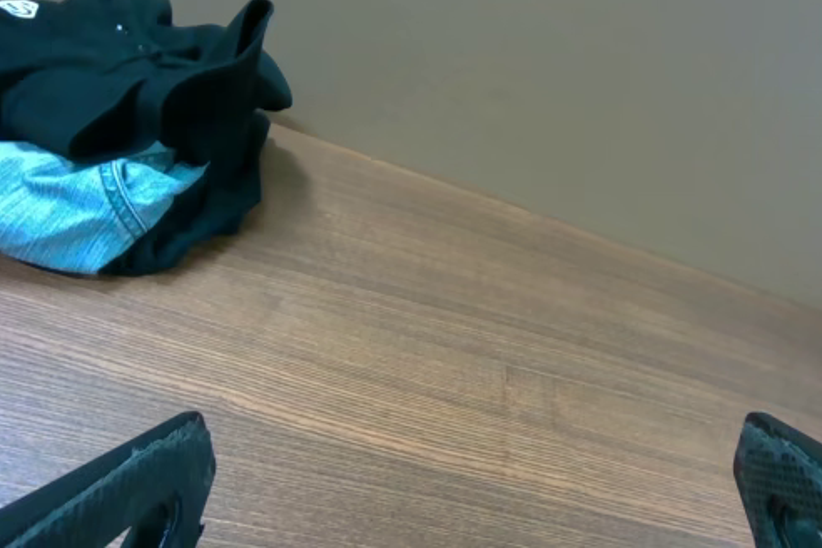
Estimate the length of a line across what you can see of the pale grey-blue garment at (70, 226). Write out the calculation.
True size ≈ 6.2 cm
Opposite edges: (70, 271), (72, 162)
Apparent size = √((72 - 70)² + (271 - 162)²) = 109 px
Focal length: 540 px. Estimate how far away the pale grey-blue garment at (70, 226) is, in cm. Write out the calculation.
Depth = focal length · true size / apparent size = 540 · 6.2 / 109 = 30.7 cm
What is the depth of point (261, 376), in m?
0.307
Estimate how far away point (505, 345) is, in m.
0.412
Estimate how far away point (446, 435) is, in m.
0.320
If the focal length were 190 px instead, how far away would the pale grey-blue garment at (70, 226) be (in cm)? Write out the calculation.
Depth = focal length · true size / apparent size = 190 · 6.2 / 109 = 10.8 cm
